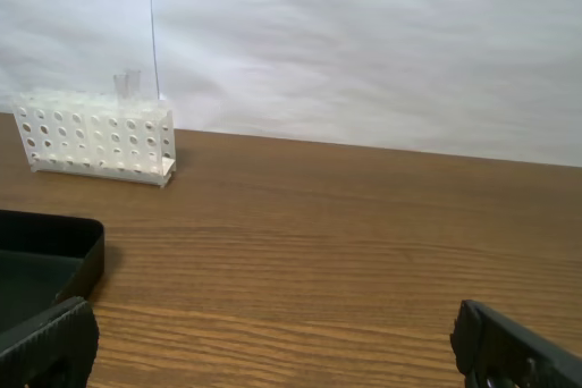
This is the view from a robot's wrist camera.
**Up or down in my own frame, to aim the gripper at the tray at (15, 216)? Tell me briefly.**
It's down in the gripper's frame.

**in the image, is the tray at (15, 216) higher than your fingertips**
Yes.

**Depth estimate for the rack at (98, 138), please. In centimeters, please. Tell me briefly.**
The rack at (98, 138) sits about 44.1 centimetres away.

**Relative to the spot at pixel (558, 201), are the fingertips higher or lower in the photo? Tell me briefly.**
The fingertips are lower in the photo.

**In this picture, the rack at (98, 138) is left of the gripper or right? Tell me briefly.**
Pretty sure it's left.

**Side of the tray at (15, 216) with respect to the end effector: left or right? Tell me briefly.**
That's left.

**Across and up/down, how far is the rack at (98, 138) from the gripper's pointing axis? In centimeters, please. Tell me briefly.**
The gripper should go 21.6 centimetres left and 6.3 centimetres down.

